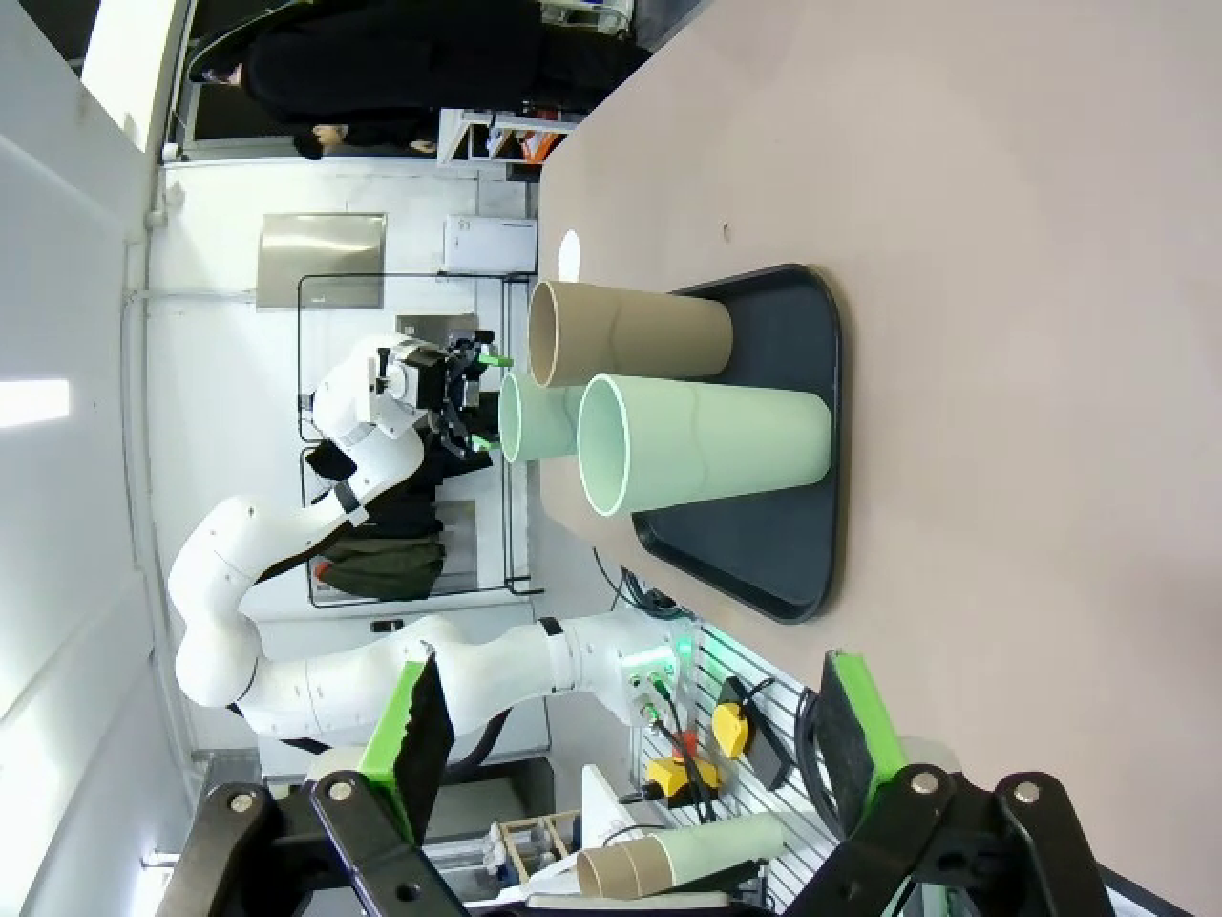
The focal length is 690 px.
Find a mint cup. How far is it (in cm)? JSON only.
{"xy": [663, 444], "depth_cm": 39.3}
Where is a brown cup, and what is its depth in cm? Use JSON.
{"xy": [587, 333], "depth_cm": 50.8}
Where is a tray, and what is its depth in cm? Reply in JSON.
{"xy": [760, 549], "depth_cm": 54.9}
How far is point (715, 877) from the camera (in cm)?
67.1
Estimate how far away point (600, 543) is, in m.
0.90
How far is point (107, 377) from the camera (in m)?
2.89
